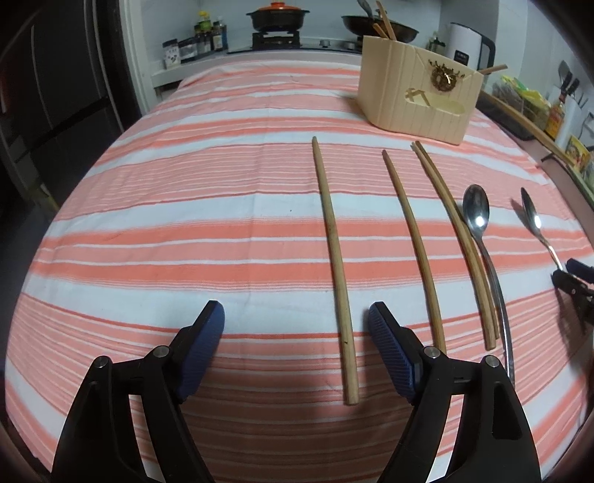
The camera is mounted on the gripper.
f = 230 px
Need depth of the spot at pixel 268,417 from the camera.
About 3.3 inches.

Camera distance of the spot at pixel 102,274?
It's 5.0 inches away.

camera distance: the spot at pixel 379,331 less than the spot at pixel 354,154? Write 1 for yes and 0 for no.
1

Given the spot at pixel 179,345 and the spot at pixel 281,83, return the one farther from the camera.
I'd go with the spot at pixel 281,83.

